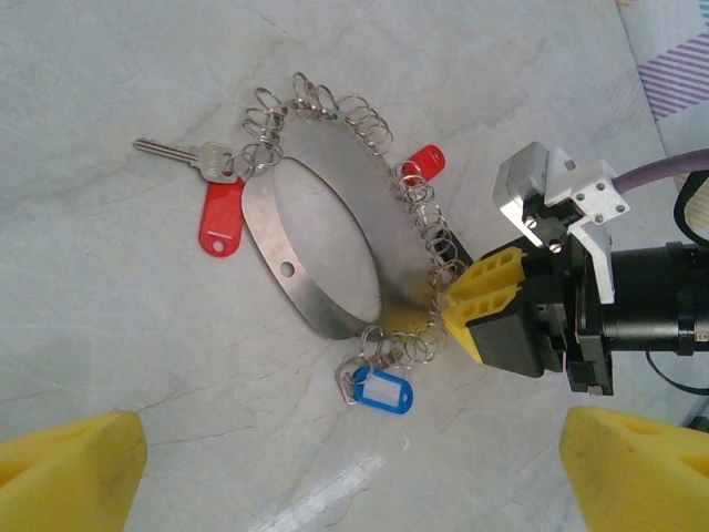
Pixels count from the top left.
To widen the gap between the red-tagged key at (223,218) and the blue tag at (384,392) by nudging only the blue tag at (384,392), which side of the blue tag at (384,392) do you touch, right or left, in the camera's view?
left
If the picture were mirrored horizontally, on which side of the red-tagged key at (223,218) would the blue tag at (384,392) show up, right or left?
left
